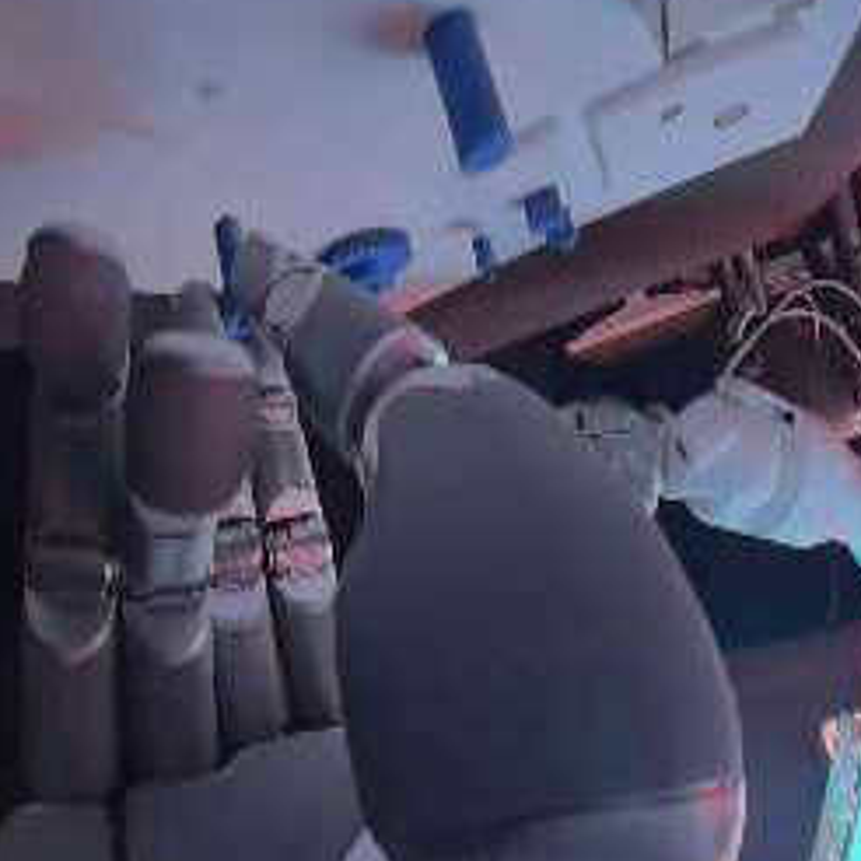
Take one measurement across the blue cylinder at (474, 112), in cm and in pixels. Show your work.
Actual span ≈ 4.1 cm
Edge pixels: (445, 15), (490, 166)
Apparent span = √((490 - 445)² + (166 - 15)²) = 158 px
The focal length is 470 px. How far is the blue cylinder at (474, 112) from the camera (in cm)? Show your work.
Distance = focal length · actual span / apparent span = 470 · 4.1 / 158 = 12.2 cm
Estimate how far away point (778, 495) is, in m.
0.322
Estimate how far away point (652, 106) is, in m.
0.185
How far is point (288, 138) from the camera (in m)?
0.159
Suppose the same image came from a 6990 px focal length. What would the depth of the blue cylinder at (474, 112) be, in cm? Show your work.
Distance = focal length · actual span / apparent span = 6990 · 4.1 / 158 = 181.4 cm
